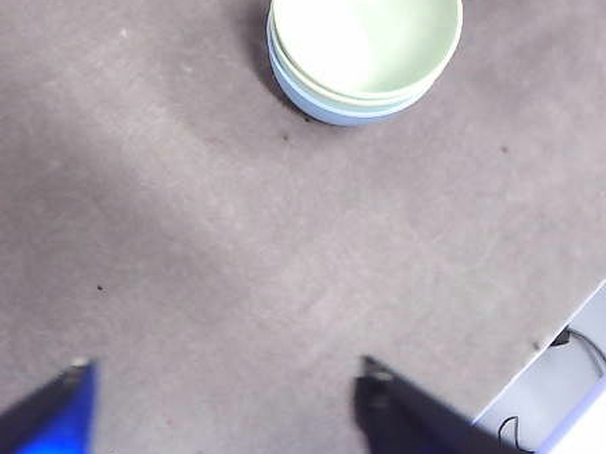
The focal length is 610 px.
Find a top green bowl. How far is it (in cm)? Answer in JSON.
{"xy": [368, 7], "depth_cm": 51.0}
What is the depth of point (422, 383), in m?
0.46
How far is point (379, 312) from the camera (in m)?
0.47
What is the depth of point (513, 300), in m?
0.48
